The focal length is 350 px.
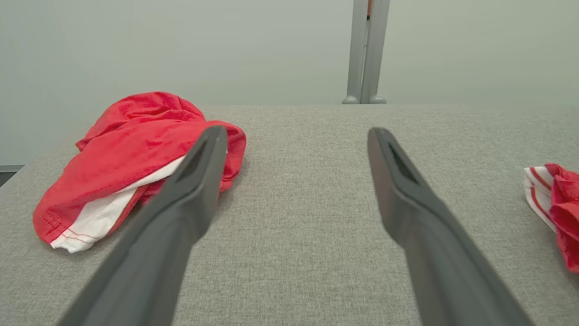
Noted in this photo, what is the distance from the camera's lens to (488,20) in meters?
0.715

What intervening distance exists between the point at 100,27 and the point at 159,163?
57.9 centimetres

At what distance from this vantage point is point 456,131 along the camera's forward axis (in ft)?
1.342

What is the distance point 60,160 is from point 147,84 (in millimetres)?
420

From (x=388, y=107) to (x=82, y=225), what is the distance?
37.7cm

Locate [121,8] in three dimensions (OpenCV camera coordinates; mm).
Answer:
(-347, -316, 666)

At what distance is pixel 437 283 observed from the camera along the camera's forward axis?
69mm

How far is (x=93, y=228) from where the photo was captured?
0.879ft

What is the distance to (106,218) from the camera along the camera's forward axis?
27.2cm

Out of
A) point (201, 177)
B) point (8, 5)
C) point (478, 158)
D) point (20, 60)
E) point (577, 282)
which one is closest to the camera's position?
point (201, 177)

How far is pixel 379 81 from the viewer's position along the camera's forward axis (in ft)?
2.591

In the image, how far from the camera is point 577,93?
2.709 ft

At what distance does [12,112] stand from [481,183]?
37.79 inches

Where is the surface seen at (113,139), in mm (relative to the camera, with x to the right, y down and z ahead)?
(-164, -22, 317)

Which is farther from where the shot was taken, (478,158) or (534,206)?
(478,158)

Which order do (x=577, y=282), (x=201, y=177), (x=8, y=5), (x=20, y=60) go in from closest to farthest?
(x=201, y=177), (x=577, y=282), (x=8, y=5), (x=20, y=60)

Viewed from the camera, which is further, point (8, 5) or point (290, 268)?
point (8, 5)

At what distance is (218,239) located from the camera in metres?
0.275

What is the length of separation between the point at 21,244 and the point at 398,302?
0.960 feet

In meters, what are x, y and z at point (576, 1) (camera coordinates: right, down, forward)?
(0.628, -0.349, 0.697)

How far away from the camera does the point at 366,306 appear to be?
23.2 centimetres

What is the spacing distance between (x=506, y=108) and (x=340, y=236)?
34.7 cm

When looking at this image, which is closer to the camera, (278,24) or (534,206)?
(534,206)
